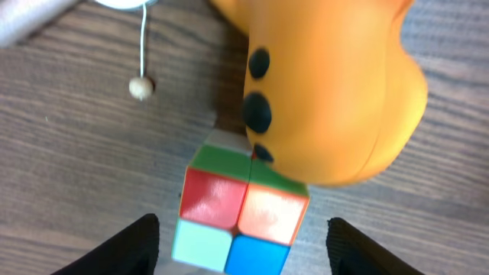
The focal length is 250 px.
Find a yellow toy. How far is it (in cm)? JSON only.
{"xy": [337, 90], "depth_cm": 6.7}
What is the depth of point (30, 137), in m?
0.153
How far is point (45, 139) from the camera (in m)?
0.153
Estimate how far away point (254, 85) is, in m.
0.078
